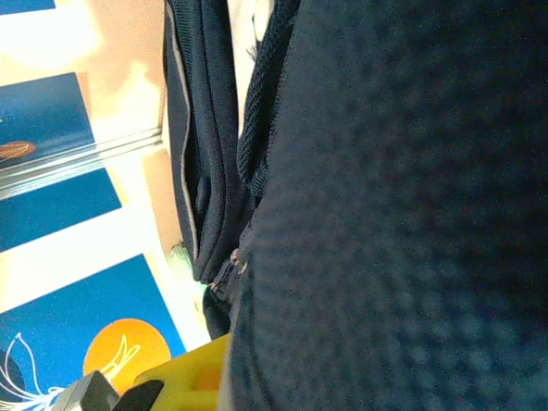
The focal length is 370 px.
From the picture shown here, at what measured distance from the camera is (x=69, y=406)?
0.187 meters

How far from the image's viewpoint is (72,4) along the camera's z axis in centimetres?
43.1

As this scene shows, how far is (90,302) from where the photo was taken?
71.2 cm

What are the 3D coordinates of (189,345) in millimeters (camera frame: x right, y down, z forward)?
(-177, 293, 753)

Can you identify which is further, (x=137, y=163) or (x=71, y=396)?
(x=137, y=163)

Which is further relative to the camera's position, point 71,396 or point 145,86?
point 145,86

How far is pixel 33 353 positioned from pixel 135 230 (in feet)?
0.938

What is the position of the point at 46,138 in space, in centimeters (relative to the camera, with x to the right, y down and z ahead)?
(-41.9, -12.4, 66.7)

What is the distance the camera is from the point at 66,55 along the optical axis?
501 mm

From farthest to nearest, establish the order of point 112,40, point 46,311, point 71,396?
point 46,311
point 112,40
point 71,396

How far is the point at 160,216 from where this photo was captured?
80.4cm

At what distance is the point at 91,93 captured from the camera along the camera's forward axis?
0.605m

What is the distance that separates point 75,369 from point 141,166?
42.9 centimetres

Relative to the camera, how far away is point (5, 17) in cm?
40.8

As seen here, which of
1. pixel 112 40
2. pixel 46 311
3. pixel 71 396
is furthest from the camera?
pixel 46 311

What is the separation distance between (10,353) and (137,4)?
629mm

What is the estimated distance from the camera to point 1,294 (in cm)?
66.6

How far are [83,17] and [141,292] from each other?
511 millimetres

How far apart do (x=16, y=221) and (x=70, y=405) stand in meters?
0.655

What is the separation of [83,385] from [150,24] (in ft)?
1.583

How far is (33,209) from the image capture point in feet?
2.364

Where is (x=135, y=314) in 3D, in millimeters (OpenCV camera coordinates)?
(-281, 221, 734)

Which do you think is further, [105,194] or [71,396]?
[105,194]
